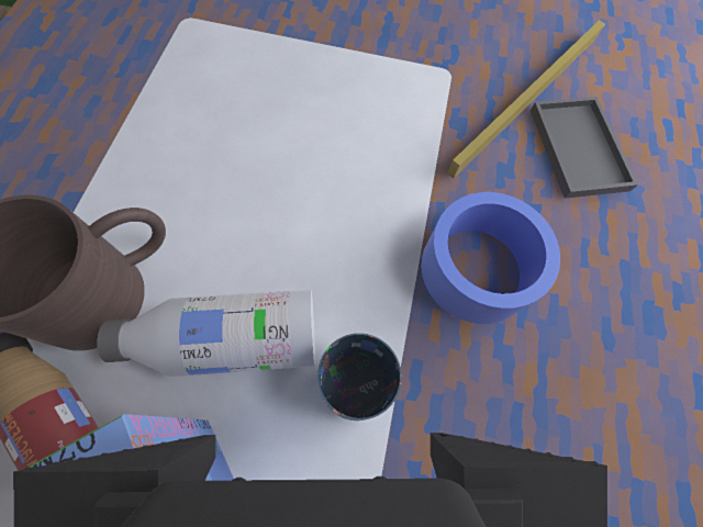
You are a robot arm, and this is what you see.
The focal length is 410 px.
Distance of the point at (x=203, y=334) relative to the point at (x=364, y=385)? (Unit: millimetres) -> 125 mm
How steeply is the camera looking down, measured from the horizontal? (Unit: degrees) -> 68 deg
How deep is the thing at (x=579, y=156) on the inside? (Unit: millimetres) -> 8 mm
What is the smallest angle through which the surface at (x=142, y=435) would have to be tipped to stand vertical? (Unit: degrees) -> 0 deg
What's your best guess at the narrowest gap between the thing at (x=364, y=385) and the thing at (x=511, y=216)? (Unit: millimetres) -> 72 mm
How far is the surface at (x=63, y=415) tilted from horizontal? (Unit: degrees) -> 49 deg
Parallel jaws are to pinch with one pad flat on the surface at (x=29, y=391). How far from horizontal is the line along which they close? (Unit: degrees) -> 63 deg
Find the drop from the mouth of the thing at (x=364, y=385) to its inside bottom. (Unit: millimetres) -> 69 mm
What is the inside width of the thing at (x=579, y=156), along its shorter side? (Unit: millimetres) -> 60 mm
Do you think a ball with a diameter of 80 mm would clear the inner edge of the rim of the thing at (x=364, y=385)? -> no
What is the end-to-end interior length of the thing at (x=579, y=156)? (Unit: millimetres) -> 101 mm
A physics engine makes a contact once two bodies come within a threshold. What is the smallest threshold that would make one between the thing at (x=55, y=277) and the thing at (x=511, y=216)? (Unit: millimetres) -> 205 mm
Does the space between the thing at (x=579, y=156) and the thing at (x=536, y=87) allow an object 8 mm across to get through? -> no
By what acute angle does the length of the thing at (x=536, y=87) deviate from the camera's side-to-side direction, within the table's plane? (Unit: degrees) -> 47 deg
